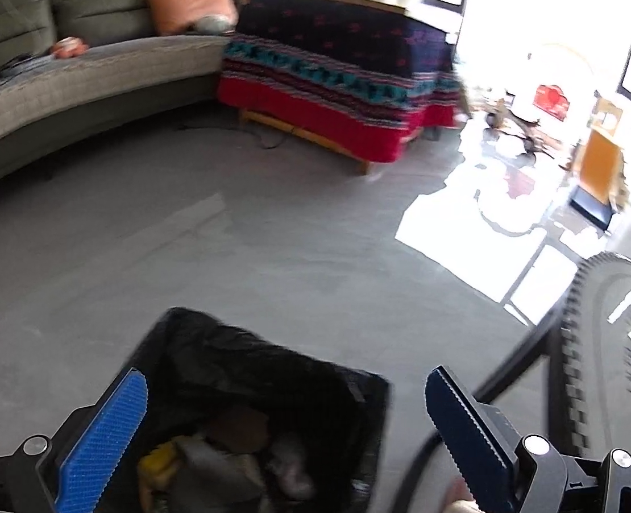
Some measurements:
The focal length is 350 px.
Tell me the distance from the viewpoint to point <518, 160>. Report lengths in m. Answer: That's 2.2 m.
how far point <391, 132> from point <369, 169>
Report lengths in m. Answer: It's about 0.2 m.
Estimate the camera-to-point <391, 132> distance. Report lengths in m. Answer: Close to 1.2 m.
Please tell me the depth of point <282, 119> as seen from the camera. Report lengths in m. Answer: 1.4 m.
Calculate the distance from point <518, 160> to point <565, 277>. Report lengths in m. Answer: Roughly 1.3 m in a straight line.
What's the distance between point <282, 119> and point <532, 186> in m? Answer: Looks like 1.5 m.
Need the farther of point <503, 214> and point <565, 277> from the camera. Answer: Farther: point <503, 214>
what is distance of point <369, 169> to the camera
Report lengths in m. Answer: Approximately 1.4 m.
